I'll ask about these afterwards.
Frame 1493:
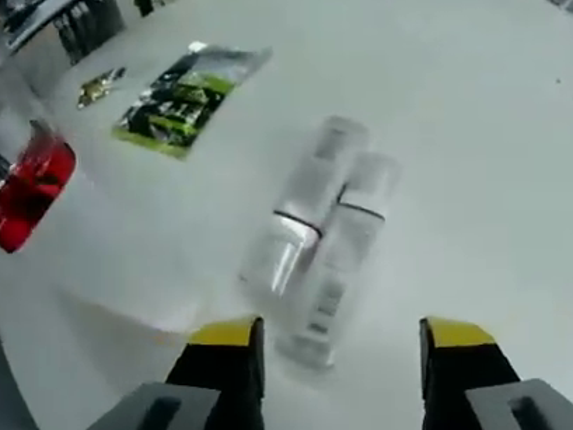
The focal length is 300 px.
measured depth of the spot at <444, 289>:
15.0 cm
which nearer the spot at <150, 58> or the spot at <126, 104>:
The spot at <126, 104>
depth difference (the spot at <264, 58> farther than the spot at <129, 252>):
9.2 cm
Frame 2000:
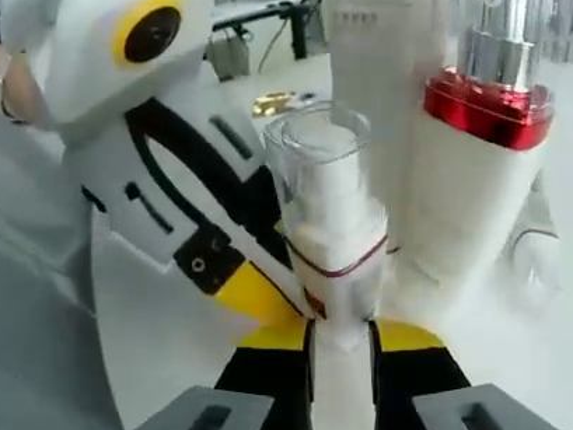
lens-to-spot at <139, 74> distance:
9.1 cm
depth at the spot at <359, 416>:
11.8 cm
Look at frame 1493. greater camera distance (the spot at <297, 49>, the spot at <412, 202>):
The spot at <297, 49>
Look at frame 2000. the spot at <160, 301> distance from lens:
18.9 cm
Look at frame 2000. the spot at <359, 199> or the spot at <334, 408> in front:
The spot at <359, 199>
